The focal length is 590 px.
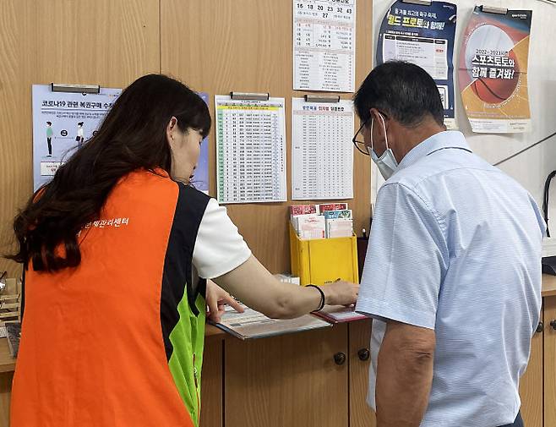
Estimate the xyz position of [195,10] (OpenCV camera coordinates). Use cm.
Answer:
(-28, -69, 200)

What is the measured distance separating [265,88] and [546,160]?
5.24 feet

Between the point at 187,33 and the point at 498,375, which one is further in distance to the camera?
the point at 187,33

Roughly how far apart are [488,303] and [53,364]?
863 mm

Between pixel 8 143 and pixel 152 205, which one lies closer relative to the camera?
pixel 152 205

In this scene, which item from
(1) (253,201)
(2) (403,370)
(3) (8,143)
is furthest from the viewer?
(1) (253,201)

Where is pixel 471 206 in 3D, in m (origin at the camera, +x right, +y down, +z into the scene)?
(0.38, -0.01, 1.16)

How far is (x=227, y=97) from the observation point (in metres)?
2.08

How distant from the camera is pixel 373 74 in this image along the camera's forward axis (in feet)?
4.67

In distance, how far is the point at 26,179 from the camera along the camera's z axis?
1.83 metres

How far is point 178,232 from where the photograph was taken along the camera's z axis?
1154 millimetres

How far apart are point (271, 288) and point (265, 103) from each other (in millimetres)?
982

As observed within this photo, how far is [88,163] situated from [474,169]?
80 centimetres

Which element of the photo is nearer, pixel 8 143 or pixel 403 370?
pixel 403 370

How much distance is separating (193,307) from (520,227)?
0.70 metres

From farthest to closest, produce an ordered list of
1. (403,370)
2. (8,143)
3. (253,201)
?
1. (253,201)
2. (8,143)
3. (403,370)

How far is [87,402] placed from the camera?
1.11 m

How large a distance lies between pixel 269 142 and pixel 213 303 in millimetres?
707

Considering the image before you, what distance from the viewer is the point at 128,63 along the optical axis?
192cm

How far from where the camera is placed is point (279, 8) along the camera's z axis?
2.14m

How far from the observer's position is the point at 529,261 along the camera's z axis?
4.05ft

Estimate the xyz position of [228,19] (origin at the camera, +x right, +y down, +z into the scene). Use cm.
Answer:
(-17, -68, 206)

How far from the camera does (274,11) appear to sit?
2.14m
